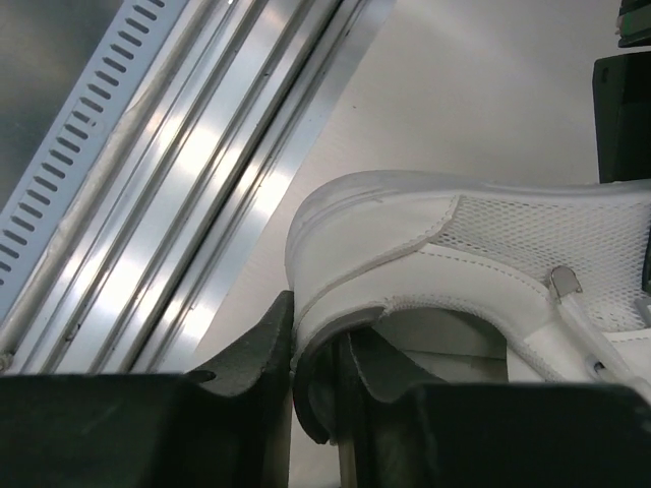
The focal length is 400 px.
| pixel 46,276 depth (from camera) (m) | 0.285 |
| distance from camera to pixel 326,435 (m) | 0.113 |
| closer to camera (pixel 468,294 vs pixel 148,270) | pixel 468,294 |
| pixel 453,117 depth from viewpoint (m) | 0.300 |
